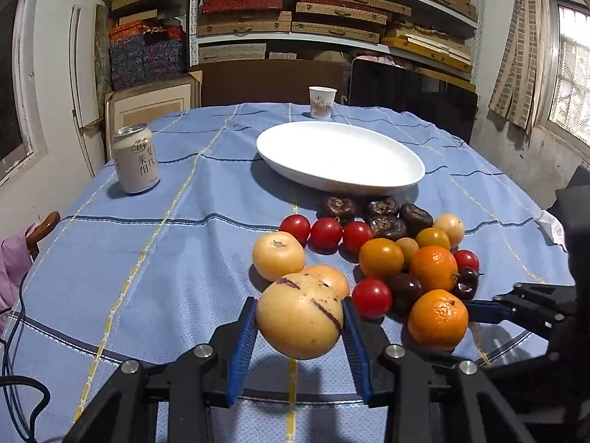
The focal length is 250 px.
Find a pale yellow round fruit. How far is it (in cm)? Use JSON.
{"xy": [298, 315], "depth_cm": 9.9}
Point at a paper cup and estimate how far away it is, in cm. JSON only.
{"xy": [323, 96], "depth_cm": 55.4}
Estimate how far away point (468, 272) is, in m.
0.18
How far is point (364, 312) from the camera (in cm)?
17.0
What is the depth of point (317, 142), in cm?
42.5
